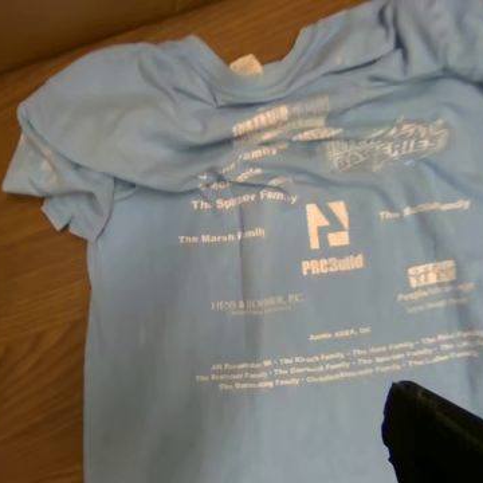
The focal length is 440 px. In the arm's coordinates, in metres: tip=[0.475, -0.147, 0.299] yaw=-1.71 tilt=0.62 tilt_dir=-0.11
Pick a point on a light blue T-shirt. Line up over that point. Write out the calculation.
Light blue T-shirt: at (322, 200)
Where the gripper would land: (185, 334)
Offset right in the image ≈ 0.126 m
Offset up in the image ≈ 0.123 m
Image right, in the arm's axes = (cos(yaw), sin(yaw)) = (cos(-1.71), sin(-1.71)) = (-0.139, -0.990)
Image up, in the arm's axes = (-sin(yaw), cos(yaw)) = (0.990, -0.139)
Move = offset right × image right + offset up × image up = 0.126 × (-0.139, -0.990) + 0.123 × (0.990, -0.139) = (0.104, -0.142) m
New position = tip + move = (0.475, -0.147) + (0.104, -0.142) = (0.579, -0.289) m
Distance to move = √(0.104² + (-0.142)²) = 0.176 m
Lined up before the move (within 0.02 m)? 0.176 ≥ 0.02, so no
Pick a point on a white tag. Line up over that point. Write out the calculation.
White tag: at (246, 66)
Where the gripper would land: (185, 334)
Offset right in the image ≈ 0.055 m
Offset up in the image ≈ 0.247 m
Image right, in the arm's axes = (cos(yaw), sin(yaw)) = (cos(-1.71), sin(-1.71)) = (-0.139, -0.990)
Image up, in the arm's axes = (-sin(yaw), cos(yaw)) = (0.990, -0.139)
Move = offset right × image right + offset up × image up = 0.055 × (-0.139, -0.990) + 0.247 × (0.990, -0.139) = (0.237, -0.089) m
New position = tip + move = (0.475, -0.147) + (0.237, -0.089) = (0.712, -0.236) m
Distance to move = √(0.237² + (-0.089)²) = 0.253 m
Lined up before the move (within 0.02 m)? 0.253 ≥ 0.02, so no
